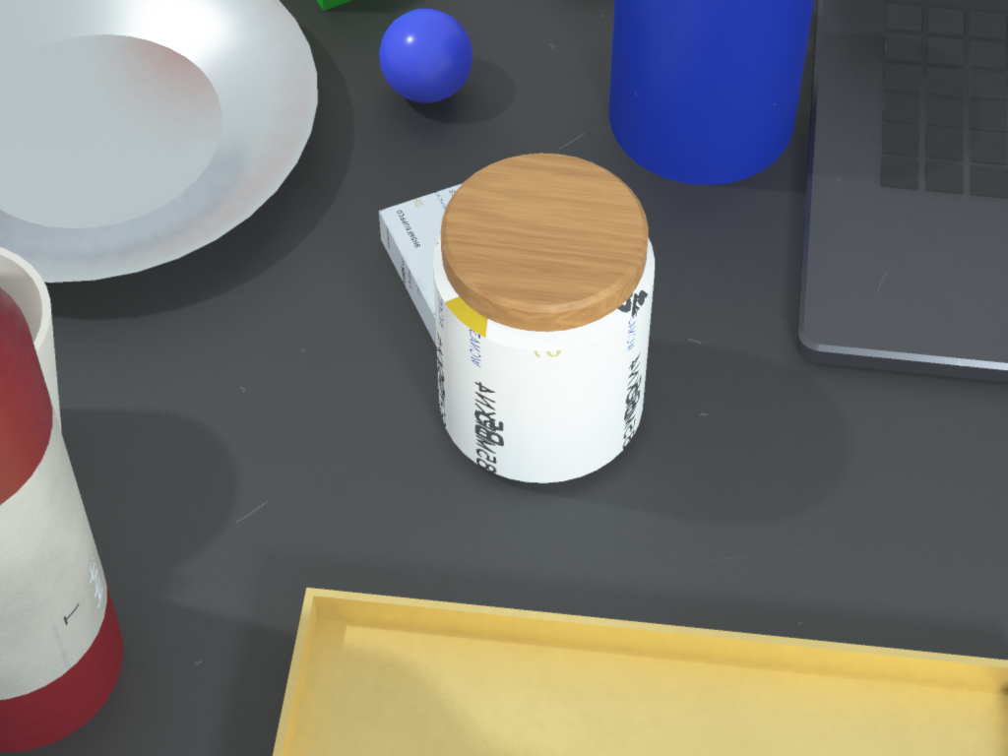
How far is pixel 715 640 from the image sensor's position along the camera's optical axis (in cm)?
77.1

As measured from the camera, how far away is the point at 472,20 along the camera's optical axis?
3.226ft

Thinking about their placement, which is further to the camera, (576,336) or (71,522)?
(576,336)

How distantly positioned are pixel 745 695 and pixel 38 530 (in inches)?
10.45

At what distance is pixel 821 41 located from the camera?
958mm

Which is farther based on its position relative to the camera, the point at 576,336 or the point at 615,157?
the point at 615,157

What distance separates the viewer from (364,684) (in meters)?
0.777

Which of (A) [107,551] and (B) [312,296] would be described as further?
(B) [312,296]

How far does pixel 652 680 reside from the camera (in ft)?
2.552

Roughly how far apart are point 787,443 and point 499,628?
14.6cm

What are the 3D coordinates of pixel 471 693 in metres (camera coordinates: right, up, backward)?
(-0.012, -0.115, -0.775)

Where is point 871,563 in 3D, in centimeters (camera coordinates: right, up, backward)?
(14.1, -7.1, -81.1)

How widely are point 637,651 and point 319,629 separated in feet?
0.390

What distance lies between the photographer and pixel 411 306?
0.884 meters

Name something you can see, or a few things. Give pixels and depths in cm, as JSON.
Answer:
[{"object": "jar", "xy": [542, 316], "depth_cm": 74.5}]

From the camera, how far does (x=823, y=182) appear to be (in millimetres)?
908

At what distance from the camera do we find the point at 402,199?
36.18 inches

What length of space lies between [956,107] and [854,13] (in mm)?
71
